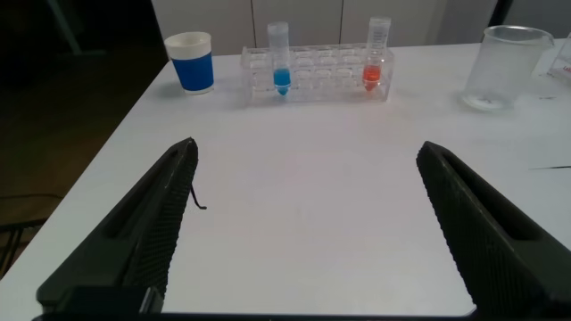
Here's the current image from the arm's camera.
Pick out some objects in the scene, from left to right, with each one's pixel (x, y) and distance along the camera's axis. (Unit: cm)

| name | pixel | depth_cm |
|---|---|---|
| blue and white paper cup | [190, 53] | 46.9 |
| tube with blue liquid | [277, 32] | 43.0 |
| clear plastic tube rack | [335, 73] | 45.8 |
| tube with red liquid | [378, 28] | 41.6 |
| clear glass beaker | [507, 58] | 39.0 |

